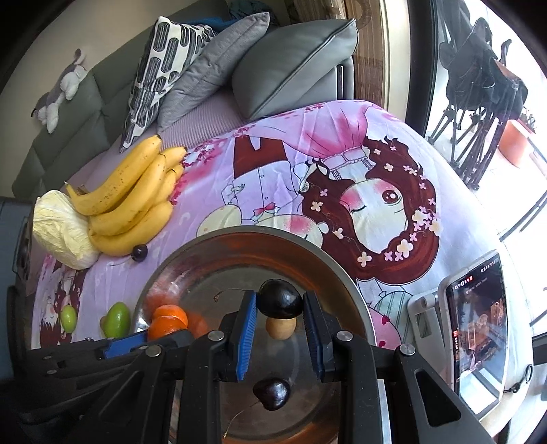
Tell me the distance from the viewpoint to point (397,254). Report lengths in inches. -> 6.8
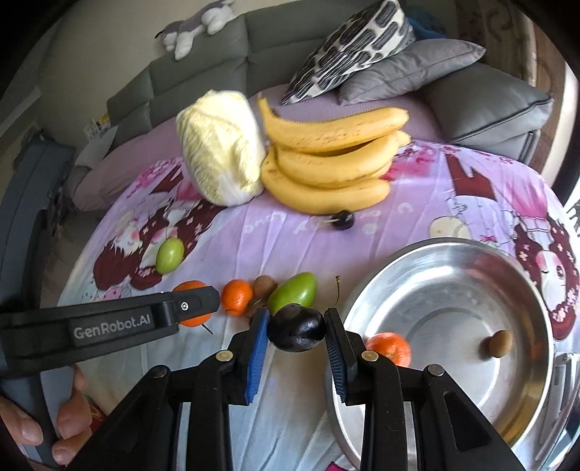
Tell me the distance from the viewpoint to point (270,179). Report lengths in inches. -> 10.6
